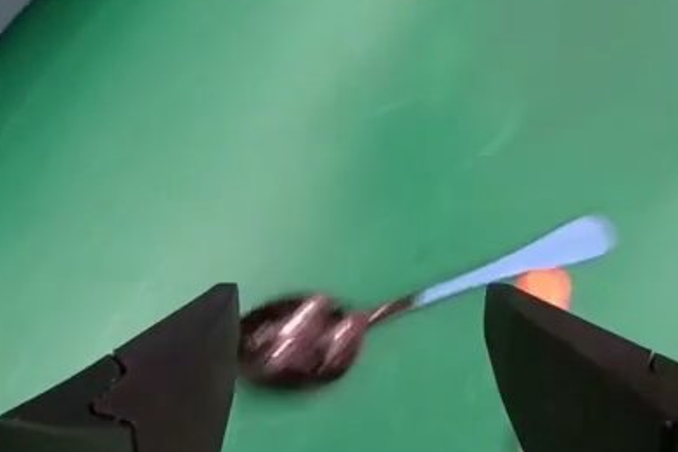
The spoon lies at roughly 21.4 centimetres from the camera.
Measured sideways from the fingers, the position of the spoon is 1.4 centimetres to the left.
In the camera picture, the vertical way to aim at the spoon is down.
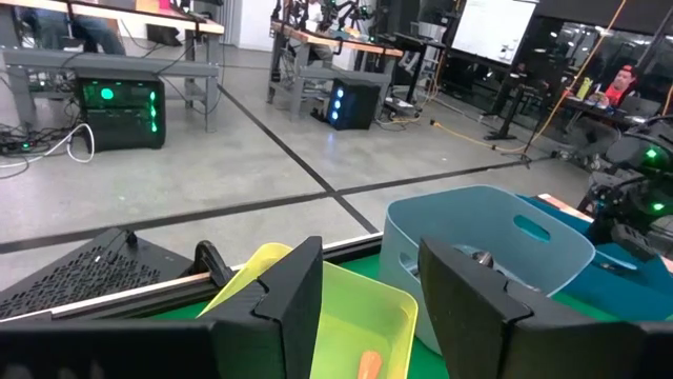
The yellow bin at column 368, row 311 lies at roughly 38.8 centimetres from the camera.
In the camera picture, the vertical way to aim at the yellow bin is down.
